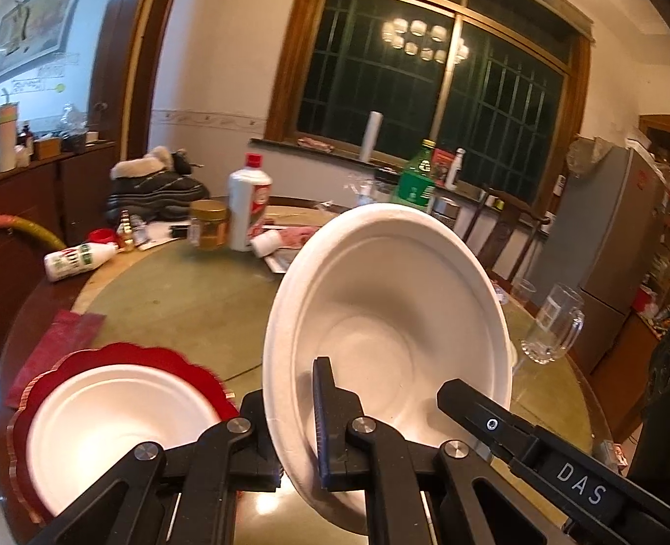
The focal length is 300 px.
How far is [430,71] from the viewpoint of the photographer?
1516 mm

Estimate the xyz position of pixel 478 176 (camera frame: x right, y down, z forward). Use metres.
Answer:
(0.972, -0.646, 1.797)

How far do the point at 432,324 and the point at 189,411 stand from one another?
182 millimetres

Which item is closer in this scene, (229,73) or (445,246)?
(445,246)

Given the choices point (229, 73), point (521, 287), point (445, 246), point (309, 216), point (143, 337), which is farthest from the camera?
point (229, 73)

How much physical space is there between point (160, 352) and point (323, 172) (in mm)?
1591

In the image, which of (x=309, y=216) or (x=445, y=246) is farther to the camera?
(x=309, y=216)

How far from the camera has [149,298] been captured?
39.3 centimetres

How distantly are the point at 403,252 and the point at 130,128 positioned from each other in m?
1.81

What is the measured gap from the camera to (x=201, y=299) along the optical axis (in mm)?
439

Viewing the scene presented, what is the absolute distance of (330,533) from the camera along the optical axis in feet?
0.65

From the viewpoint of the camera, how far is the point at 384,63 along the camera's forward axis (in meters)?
1.53

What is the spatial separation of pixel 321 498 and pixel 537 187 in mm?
2248

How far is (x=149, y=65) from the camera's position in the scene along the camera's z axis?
1.14m

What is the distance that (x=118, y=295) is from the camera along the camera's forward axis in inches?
14.30

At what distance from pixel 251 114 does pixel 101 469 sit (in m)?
1.78

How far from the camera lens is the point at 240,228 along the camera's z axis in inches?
21.13

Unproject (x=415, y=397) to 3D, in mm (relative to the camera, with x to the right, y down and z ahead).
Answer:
(44, 65, 147)

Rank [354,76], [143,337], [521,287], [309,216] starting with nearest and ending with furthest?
1. [143,337]
2. [521,287]
3. [309,216]
4. [354,76]

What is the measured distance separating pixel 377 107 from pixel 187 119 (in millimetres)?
1168

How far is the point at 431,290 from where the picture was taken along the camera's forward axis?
148mm

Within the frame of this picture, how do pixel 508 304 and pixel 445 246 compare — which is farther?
pixel 508 304

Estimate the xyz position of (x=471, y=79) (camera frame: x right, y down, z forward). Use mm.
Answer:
(899, -1214, 1490)
